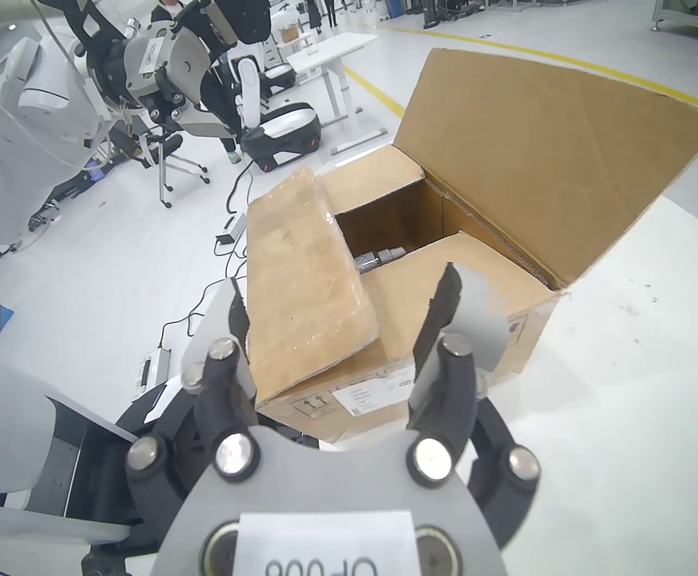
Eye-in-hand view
camera to the surface at (567, 173) distance pls
(in inches)
approximately 6.4 inches
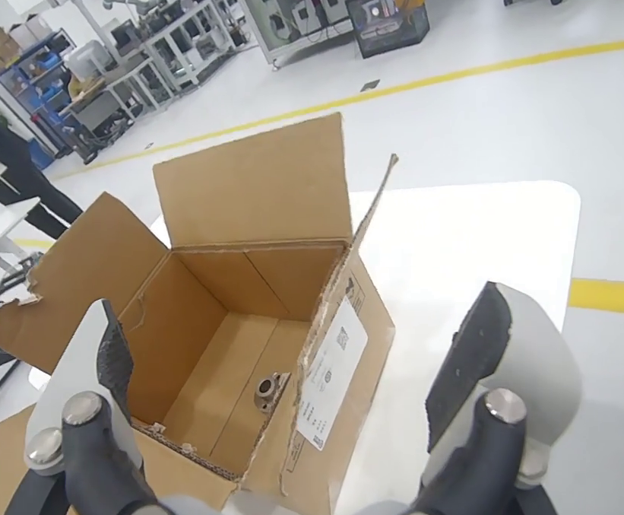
camera to the surface at (447, 315) distance pls
(in inches)
approximately 17.5 inches
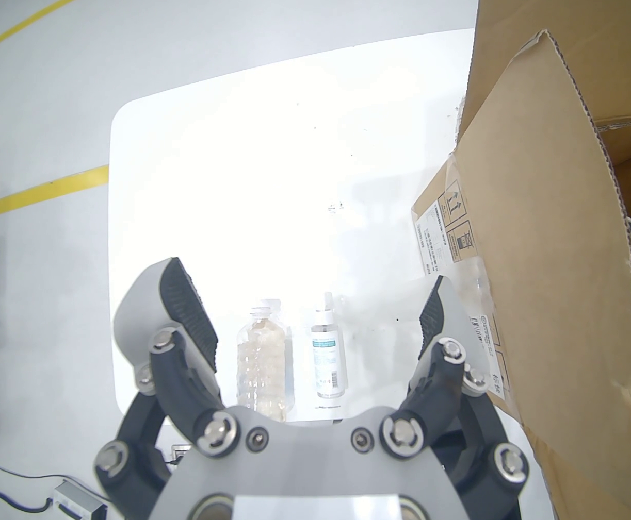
camera to the surface at (86, 80) distance pls
(in inches)
approximately 48.9 inches
